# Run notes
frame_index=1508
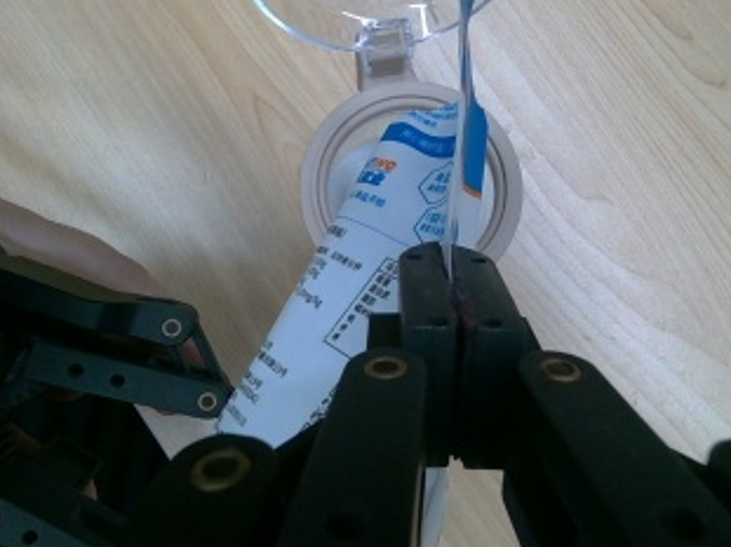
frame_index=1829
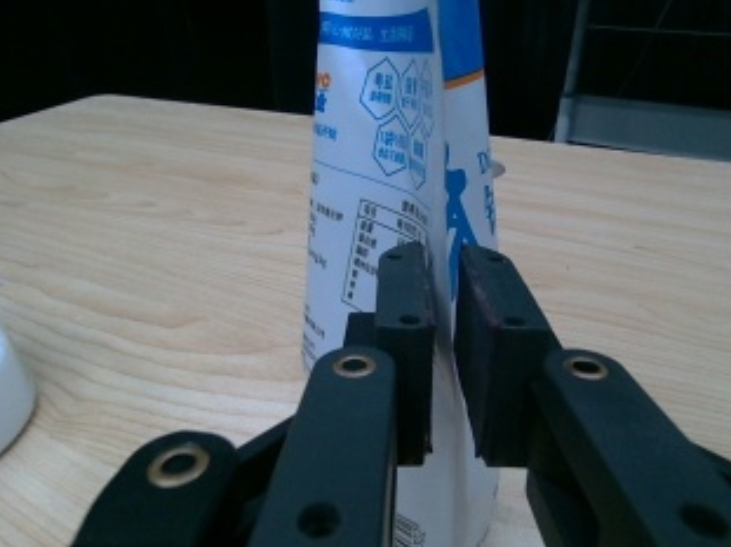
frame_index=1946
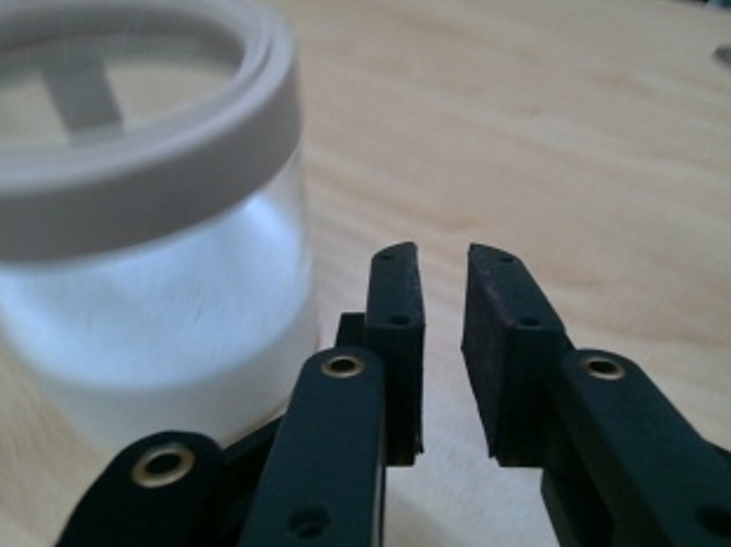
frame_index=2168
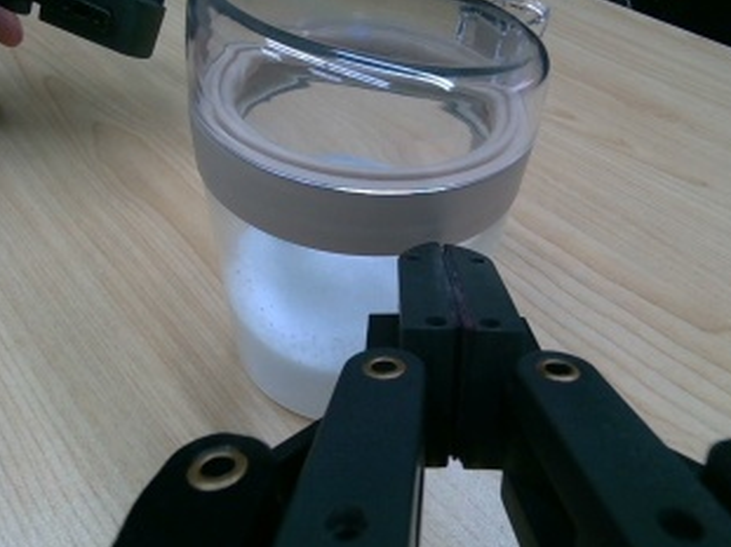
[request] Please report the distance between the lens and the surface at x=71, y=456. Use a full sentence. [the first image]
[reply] The depth of the surface at x=71, y=456 is 6.9 inches.
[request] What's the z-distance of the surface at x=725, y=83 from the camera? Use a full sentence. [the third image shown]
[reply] Seen from the camera, the surface at x=725, y=83 lies at a depth of 11.3 inches.
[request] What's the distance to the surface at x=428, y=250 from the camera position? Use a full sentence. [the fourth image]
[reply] The image puts the surface at x=428, y=250 at a depth of 4.3 inches.
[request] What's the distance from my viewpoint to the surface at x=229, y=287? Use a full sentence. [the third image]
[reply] The distance between the lens and the surface at x=229, y=287 is 4.2 inches.
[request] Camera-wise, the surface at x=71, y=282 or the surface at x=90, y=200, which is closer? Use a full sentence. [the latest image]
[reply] Comparing the surface at x=71, y=282 with the surface at x=90, y=200, the nearer to the camera is the surface at x=71, y=282.
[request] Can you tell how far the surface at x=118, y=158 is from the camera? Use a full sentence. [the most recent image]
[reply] From where the picture was taken, the surface at x=118, y=158 is about 9.6 inches away.
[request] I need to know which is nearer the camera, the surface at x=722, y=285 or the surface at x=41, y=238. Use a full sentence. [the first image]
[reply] Between the surface at x=722, y=285 and the surface at x=41, y=238, the lens is nearest to the surface at x=41, y=238.
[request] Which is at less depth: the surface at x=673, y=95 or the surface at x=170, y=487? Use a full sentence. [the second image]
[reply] For the surface at x=673, y=95 versus the surface at x=170, y=487, closer to the camera is the surface at x=170, y=487.
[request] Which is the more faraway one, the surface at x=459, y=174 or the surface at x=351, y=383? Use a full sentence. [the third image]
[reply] Comparing how far the surface at x=459, y=174 and the surface at x=351, y=383 are from the camera, the farther is the surface at x=459, y=174.
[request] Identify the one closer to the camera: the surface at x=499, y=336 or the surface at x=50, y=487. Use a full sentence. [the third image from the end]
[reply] The surface at x=499, y=336 and the surface at x=50, y=487 differ in depth, and the closer of them is the surface at x=499, y=336.
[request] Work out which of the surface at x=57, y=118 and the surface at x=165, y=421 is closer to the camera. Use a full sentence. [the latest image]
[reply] In the depth comparison of the surface at x=57, y=118 and the surface at x=165, y=421, the closer one is the surface at x=165, y=421.
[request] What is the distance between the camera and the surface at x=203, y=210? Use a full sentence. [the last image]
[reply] Seen from the camera, the surface at x=203, y=210 lies at a depth of 8.8 inches.
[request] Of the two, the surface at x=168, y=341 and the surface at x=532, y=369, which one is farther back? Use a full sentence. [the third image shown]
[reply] Of the surface at x=168, y=341 and the surface at x=532, y=369, the one sitting further away is the surface at x=168, y=341.
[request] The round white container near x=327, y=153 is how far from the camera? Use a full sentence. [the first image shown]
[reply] The distance from the camera to the round white container near x=327, y=153 is 7.1 inches.
